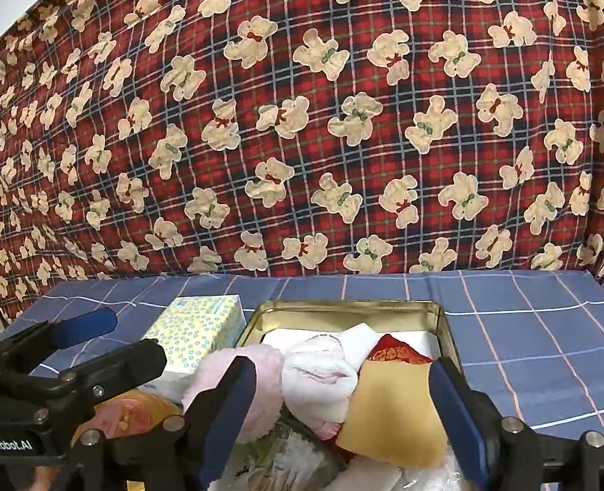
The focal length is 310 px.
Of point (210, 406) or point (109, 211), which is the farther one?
point (109, 211)

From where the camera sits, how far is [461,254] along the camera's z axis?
43.7 centimetres

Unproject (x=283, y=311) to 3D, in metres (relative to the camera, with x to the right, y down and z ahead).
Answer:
(-0.021, 0.071, 0.334)

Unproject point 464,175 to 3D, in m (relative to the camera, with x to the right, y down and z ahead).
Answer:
(0.227, -0.105, 0.390)

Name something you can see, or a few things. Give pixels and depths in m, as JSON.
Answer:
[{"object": "tin", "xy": [353, 309], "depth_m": 0.321}]

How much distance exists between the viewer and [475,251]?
1.402ft

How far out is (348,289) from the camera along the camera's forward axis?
43.6 centimetres

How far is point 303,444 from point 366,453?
0.134 feet

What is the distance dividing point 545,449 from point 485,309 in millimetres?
345

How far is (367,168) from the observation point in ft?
1.375

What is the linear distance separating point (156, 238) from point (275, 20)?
1.283 feet

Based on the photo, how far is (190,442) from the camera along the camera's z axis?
6.6 centimetres

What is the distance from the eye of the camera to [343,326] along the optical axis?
331mm

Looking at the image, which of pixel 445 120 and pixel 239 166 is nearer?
pixel 445 120

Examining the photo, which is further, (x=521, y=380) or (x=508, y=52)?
(x=508, y=52)

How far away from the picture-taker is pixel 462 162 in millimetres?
383

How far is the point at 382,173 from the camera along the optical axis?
1.373ft

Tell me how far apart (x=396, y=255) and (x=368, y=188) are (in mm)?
115
